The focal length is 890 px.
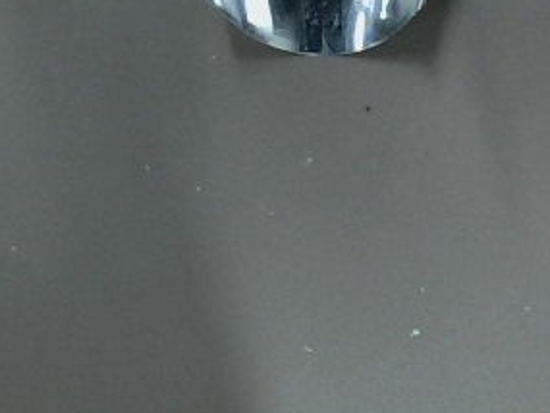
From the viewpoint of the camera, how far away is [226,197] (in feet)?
1.03

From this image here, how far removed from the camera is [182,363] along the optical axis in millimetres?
319

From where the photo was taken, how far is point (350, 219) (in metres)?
0.31

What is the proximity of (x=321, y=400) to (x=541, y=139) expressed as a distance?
0.391 ft

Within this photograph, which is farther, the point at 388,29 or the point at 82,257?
the point at 82,257

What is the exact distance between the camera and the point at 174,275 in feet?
1.04

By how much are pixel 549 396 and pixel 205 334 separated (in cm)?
12.3

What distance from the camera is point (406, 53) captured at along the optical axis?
1.000 ft

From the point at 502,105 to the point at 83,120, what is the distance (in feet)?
0.47

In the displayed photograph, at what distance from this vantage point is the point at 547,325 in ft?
0.99

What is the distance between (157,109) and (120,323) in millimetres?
76

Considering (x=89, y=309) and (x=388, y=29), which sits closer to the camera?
(x=388, y=29)

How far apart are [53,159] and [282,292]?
0.301ft

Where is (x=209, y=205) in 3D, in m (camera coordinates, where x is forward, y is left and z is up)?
(0.315, 0.022, 0.000)

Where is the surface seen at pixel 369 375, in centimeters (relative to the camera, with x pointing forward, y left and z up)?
(31.1, -3.3, -5.9)

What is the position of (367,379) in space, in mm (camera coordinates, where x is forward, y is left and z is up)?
(311, -32, -61)

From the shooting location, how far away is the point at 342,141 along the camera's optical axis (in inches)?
12.15

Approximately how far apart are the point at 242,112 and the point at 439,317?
0.10 m

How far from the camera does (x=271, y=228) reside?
313mm

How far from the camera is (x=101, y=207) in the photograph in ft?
1.05
